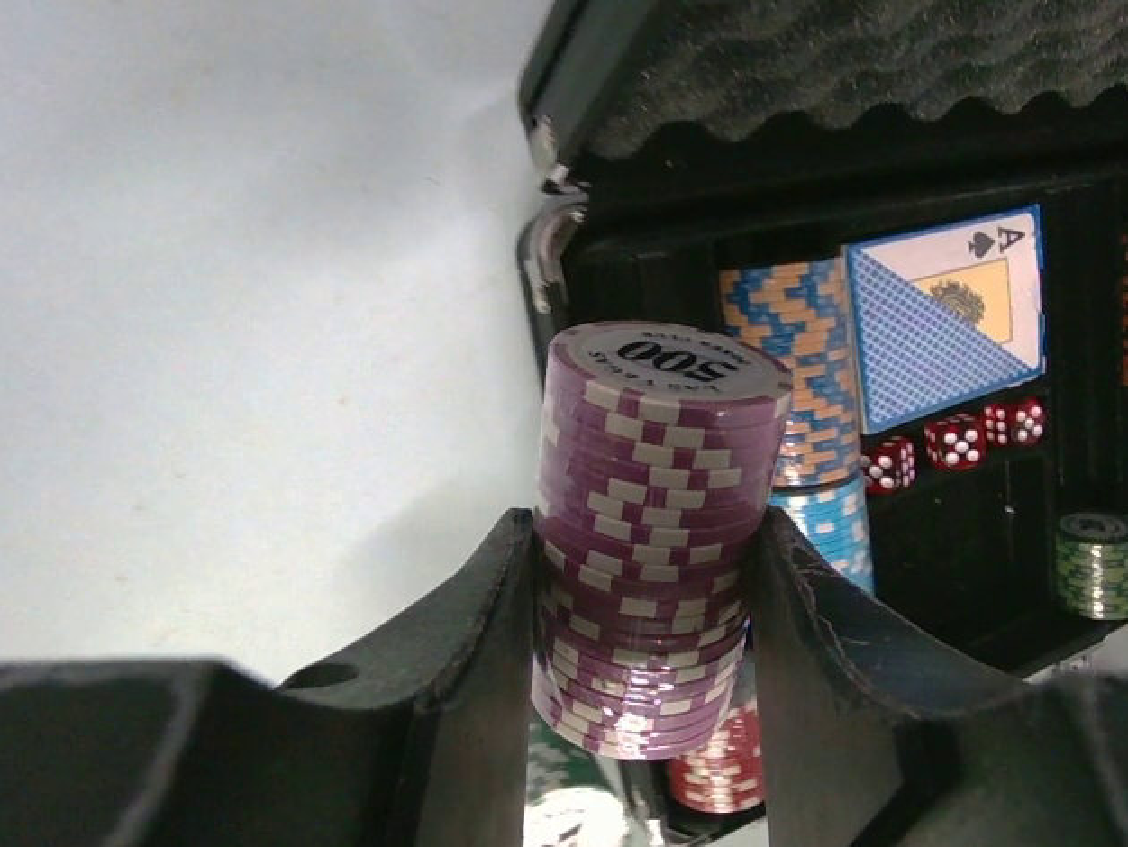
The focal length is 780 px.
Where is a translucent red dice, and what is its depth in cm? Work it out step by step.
Pixel: (955, 433)
Endpoints: (927, 442), (984, 442)
Apparent size = 984 - 927 = 57 px
True size ≈ 2.1 cm
Distance from the camera = focal length · true size / apparent size = 780 · 2.1 / 57 = 28.7 cm
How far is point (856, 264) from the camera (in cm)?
25.2
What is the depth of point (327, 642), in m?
0.227
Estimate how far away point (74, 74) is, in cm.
17.9
